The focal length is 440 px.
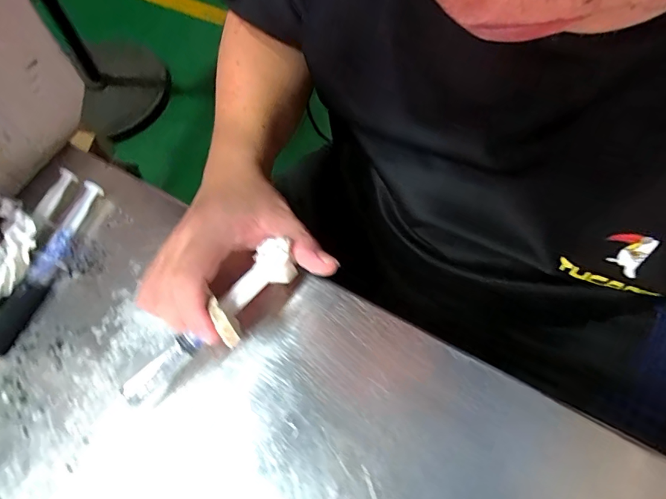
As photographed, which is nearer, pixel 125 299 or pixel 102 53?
pixel 125 299

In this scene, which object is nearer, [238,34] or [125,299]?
[125,299]

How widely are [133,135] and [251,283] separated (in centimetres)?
129.8

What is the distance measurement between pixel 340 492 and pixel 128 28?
1.507 m

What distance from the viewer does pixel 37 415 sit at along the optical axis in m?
0.284

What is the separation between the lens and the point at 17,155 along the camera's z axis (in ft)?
1.093

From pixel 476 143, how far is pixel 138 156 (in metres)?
1.230

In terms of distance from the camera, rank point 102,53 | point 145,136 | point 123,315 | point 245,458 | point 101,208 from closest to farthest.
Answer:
1. point 245,458
2. point 123,315
3. point 101,208
4. point 102,53
5. point 145,136

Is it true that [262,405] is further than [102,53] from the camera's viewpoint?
No

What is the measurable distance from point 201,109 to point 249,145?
127.6cm

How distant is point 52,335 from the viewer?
306mm

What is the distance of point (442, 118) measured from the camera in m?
0.299

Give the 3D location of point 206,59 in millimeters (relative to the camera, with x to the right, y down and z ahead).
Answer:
(-479, -715, 1599)

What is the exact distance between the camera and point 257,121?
34.4 centimetres

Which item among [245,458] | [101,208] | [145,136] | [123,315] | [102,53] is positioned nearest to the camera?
[245,458]

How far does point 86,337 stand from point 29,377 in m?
0.047

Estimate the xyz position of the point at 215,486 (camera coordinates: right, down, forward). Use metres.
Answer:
(-0.078, 0.156, 0.280)

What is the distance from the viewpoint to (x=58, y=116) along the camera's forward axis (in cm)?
34.9

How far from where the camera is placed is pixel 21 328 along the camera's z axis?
1.002 ft

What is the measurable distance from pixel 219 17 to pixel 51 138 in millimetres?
1599

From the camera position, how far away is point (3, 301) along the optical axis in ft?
0.975

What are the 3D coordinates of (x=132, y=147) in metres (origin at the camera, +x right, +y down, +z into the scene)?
(-0.628, -0.317, 1.303)

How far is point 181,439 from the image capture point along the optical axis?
0.952ft
